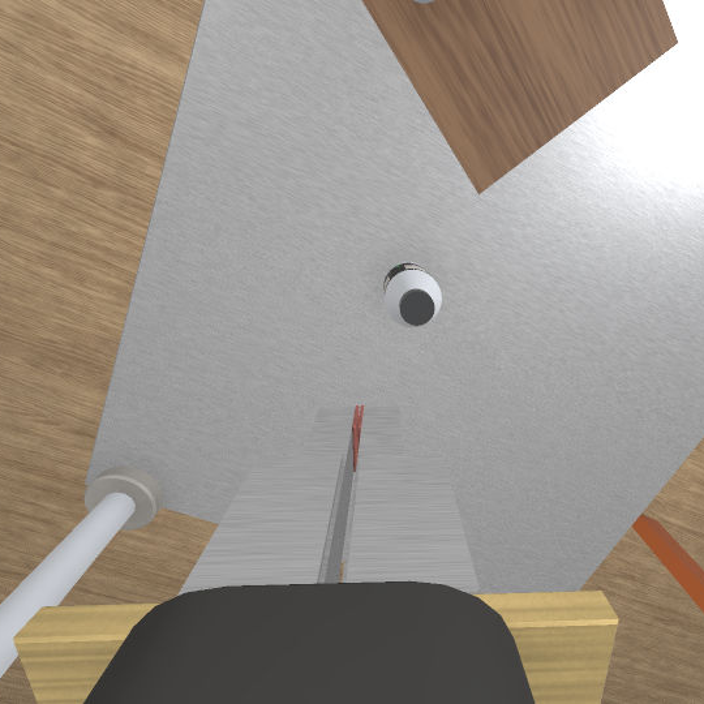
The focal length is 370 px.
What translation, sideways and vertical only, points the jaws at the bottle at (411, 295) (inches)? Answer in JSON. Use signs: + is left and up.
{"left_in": -1.3, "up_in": 1.0}
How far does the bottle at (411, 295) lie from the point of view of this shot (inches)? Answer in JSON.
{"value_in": 12.5}
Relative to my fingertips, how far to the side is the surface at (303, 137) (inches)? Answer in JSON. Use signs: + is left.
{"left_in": 2.8}
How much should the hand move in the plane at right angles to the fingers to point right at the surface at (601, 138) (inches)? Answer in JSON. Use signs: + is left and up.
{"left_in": -9.4, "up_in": 6.8}
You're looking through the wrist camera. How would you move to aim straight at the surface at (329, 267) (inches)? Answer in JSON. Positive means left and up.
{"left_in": 2.1, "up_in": 1.6}
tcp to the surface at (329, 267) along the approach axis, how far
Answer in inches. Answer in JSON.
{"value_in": 12.0}
